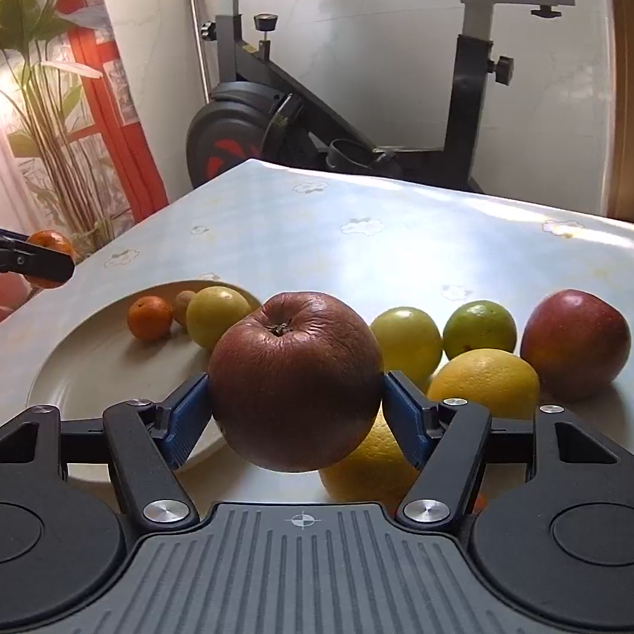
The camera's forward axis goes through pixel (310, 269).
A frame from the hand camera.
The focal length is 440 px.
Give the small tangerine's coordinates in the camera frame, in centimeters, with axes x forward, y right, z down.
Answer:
[33.9, -12.1, 3.1]
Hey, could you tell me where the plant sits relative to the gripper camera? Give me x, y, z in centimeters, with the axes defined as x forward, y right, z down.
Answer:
[61.2, -52.0, -44.5]
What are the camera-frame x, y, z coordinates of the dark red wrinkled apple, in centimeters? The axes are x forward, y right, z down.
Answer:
[11.5, -0.1, 2.9]
